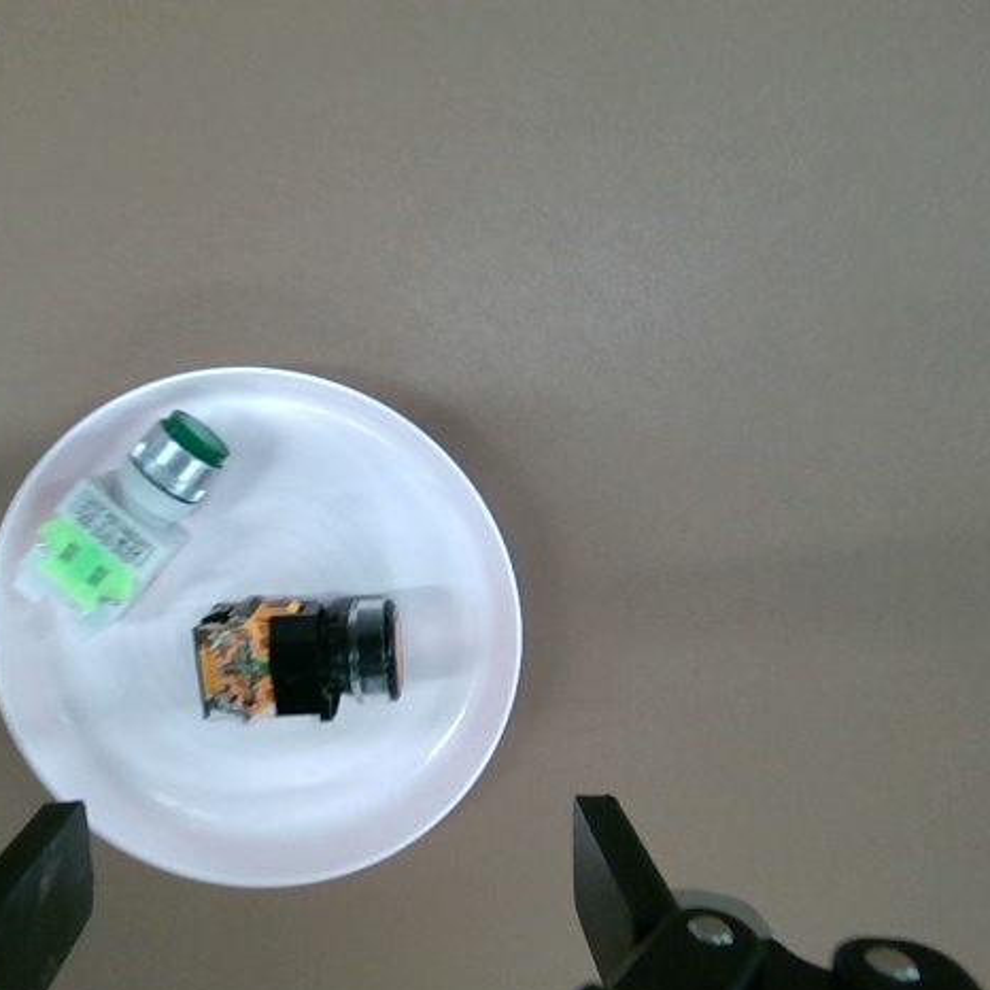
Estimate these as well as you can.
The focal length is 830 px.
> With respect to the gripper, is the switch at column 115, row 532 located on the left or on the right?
Left
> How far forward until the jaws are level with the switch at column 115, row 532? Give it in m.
0.108 m
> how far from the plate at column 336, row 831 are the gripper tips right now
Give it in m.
0.152 m
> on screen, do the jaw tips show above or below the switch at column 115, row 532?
Below
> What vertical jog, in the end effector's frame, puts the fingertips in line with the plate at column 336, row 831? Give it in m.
0.074 m down
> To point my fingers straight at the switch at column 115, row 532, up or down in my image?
Up
